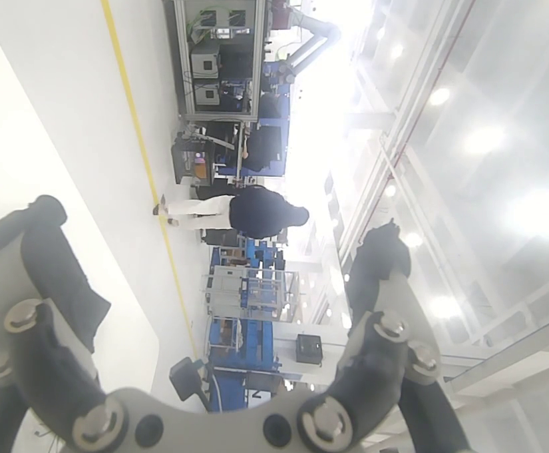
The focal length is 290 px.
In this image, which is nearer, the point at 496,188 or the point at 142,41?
the point at 142,41

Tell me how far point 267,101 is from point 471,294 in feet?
13.24

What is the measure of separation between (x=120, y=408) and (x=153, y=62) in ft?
9.48

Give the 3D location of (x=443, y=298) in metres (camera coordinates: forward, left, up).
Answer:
(5.351, -2.586, -1.132)

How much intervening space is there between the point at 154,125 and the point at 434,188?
4.73 meters

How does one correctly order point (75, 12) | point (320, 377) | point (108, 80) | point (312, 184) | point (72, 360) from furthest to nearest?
point (312, 184)
point (320, 377)
point (108, 80)
point (75, 12)
point (72, 360)

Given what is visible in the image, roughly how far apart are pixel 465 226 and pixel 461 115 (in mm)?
1682

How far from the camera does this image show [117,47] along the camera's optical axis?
1.72 metres

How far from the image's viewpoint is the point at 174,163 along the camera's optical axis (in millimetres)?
3180

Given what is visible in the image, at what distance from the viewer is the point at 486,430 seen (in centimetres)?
485.7

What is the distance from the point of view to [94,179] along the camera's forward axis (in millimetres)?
1621

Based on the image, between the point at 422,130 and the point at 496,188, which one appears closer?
the point at 496,188

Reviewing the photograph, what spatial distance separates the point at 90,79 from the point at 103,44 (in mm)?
267

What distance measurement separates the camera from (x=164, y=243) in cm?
303.5

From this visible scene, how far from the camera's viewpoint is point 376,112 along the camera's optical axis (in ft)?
20.55

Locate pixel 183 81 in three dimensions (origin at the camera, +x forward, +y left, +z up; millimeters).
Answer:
(3015, 987, 1558)

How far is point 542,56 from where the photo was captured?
13.019 feet

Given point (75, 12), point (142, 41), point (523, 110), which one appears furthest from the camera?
point (523, 110)

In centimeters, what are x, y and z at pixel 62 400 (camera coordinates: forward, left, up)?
(6.4, 5.1, -4.1)

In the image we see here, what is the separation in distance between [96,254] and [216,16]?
115.18 inches

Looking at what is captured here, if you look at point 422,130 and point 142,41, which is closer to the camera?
point 142,41

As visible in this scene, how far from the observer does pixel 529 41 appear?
13.561ft

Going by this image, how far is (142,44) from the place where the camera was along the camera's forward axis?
211.8 centimetres
